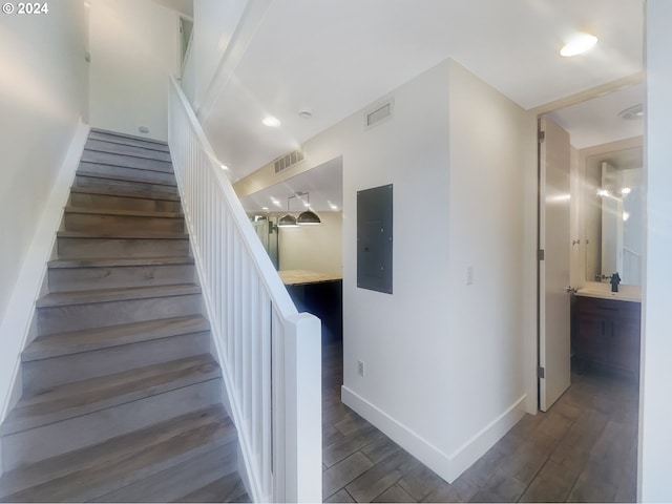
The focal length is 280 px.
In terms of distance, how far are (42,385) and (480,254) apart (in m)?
2.43

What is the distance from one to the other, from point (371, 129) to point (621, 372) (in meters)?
3.52

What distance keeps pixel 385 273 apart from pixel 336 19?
4.97 ft

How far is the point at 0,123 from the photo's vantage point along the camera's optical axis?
47.6 inches

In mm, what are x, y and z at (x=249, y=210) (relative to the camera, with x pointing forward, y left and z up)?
(6293, 1944, 931)

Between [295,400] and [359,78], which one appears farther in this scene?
[359,78]

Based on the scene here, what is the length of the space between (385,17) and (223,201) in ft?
3.89

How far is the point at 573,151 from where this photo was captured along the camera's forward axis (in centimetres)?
309

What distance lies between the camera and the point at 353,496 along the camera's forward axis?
61.5 inches

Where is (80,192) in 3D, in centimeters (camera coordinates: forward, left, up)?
(212, 193, 45)

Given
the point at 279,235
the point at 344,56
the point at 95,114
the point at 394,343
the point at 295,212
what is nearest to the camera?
the point at 344,56

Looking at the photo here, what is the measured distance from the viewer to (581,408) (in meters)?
2.37

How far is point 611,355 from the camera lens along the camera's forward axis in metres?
2.88

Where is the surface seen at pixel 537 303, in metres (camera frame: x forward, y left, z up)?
(2.28, -1.63, -0.42)

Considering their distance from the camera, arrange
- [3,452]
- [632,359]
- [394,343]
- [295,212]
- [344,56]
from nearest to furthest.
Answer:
[3,452] < [344,56] < [394,343] < [632,359] < [295,212]

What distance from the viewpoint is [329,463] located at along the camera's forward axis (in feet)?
5.90

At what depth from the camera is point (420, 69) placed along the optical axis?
175 cm

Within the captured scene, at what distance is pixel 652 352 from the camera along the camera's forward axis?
33.2 inches

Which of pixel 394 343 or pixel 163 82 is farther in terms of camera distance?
pixel 163 82

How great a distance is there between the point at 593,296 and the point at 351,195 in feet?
9.04

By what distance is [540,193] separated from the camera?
7.41 feet

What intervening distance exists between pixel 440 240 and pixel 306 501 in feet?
4.56

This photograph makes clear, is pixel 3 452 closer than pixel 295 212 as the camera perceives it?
Yes
